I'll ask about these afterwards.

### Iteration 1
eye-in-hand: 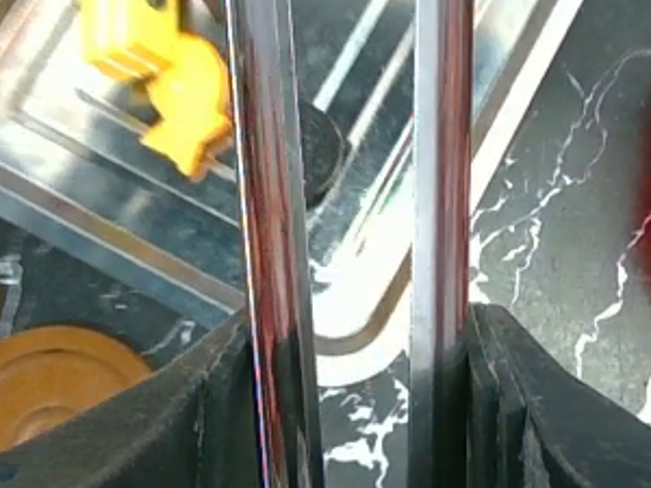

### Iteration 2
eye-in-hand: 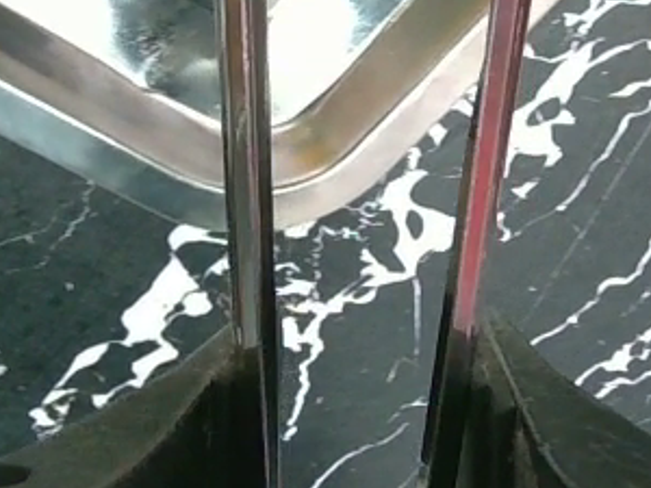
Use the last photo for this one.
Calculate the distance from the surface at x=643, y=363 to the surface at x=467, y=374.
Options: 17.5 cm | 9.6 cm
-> 17.5 cm
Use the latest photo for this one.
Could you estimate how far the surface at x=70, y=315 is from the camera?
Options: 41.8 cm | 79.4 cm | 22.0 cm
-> 22.0 cm
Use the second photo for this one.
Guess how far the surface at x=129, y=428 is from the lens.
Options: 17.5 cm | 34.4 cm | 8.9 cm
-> 8.9 cm
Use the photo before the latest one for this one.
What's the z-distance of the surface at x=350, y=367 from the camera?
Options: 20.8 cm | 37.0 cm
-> 37.0 cm
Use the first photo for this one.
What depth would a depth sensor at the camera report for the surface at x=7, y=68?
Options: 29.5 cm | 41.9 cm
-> 41.9 cm
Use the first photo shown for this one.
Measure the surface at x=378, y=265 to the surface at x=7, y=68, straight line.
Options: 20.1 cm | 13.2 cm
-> 20.1 cm
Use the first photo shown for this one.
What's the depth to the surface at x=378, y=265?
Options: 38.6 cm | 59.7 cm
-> 38.6 cm
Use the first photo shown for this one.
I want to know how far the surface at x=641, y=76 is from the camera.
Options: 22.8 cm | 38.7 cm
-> 38.7 cm
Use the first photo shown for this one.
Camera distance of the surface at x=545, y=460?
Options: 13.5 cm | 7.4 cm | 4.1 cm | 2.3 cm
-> 7.4 cm
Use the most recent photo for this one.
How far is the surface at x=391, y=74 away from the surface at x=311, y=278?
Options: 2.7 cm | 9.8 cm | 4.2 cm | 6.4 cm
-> 6.4 cm
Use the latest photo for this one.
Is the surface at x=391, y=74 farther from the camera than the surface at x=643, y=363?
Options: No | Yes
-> No
